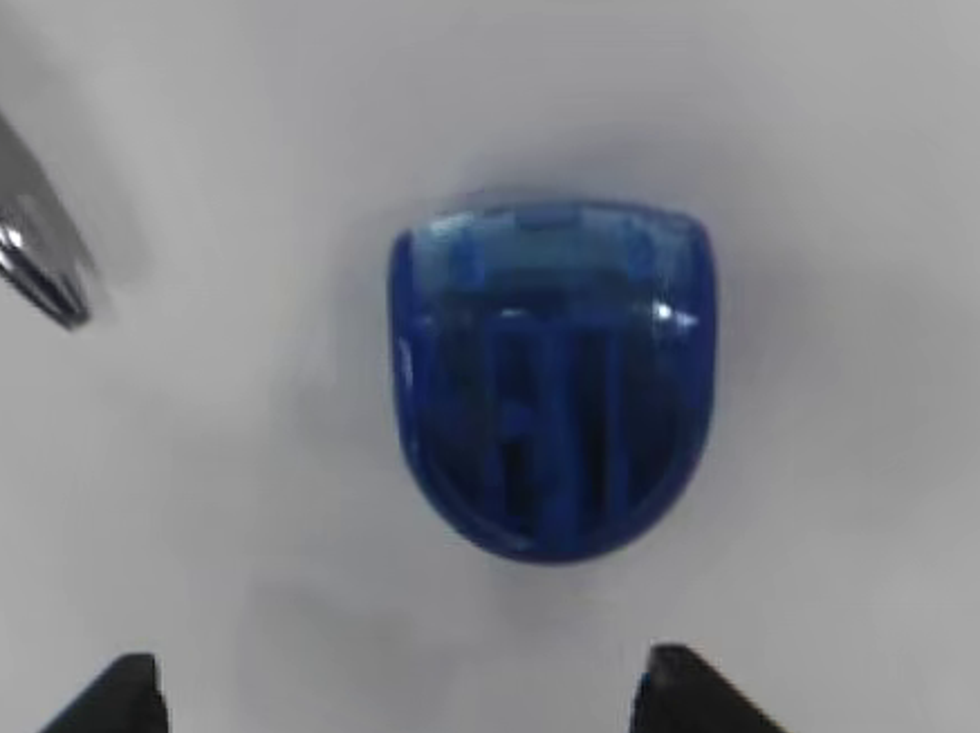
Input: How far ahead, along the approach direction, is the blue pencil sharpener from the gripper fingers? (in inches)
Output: 0.7 in
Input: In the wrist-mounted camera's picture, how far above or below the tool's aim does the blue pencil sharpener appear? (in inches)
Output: 1.1 in up
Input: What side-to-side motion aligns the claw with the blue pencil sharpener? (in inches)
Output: 0.7 in to the right
